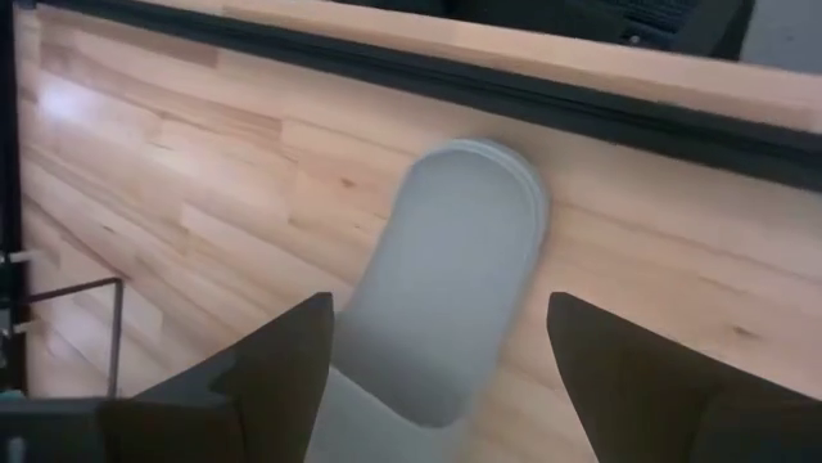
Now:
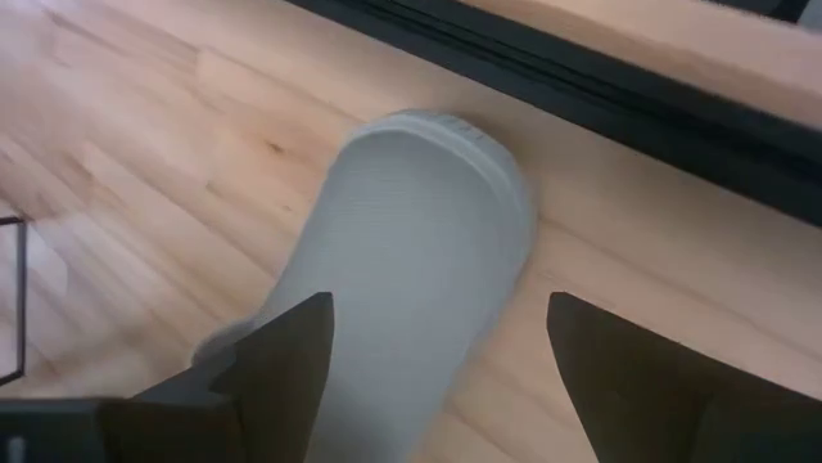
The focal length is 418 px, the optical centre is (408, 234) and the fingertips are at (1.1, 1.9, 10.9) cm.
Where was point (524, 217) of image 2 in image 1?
[542, 204]
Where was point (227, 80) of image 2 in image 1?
[306, 139]
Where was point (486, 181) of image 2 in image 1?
[516, 180]
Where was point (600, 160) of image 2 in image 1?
[602, 158]
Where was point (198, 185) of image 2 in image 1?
[282, 222]
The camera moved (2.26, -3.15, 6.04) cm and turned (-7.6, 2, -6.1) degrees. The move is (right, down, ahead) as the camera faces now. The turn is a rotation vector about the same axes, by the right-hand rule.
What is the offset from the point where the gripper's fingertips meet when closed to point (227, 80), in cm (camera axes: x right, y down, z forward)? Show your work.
Match in image 1: (306, 139)
Lens distortion: small
With the camera's turn undone = (306, 139) rotated by (7.6, -2, 6.1) degrees = (300, 66)
Parallax in x = 300 − 227 = 73 px
Pixels from centre = 300 − 408 = -108 px
Depth = (focal length × move right − pixels from centre × move ahead) / parallax = (418 × 2.26 − (-108) × 6.04) / 73 = (944.68 − (-652.32)) / 73 = 1597 / 73 = 21.9 cm
Right of the camera = (x − centre x) × depth / focal length = (227 − 408) × 21.9 / 418 = -9.5 cm
Down from the camera = (y − centre y) × depth / focal length = (80 − 234) × 21.9 / 418 = -8.1 cm
From the fingertips = (right, down, depth) − fingertips = (-9.5, -8.1, 21.9) − (1.1, 1.9, 10.9) = (-10.6, -10.0, 11.0) cm
Between the fingers? no
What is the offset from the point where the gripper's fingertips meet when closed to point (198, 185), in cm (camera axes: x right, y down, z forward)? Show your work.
Match in image 1: (282, 222)
Lens distortion: small
With the camera's turn undone = (282, 222) rotated by (7.6, -2, 6.1) degrees = (269, 151)
Parallax in x = 269 − 198 = 71 px
Pixels from centre = 269 − 408 = -139 px
Depth = (focal length × move right − pixels from centre × move ahead) / parallax = (418 × 2.26 − (-139) × 6.04) / 71 = (944.68 − (-839.56)) / 71 = 1784.24 / 71 = 25.1 cm
Right of the camera = (x − centre x) × depth / focal length = (198 − 408) × 25.1 / 418 = -12.6 cm
Down from the camera = (y − centre y) × depth / focal length = (185 − 234) × 25.1 / 418 = -2.9 cm
From the fingertips = (right, down, depth) − fingertips = (-12.6, -2.9, 25.1) − (1.1, 1.9, 10.9) = (-13.7, -4.8, 14.2) cm
Between the fingers? no
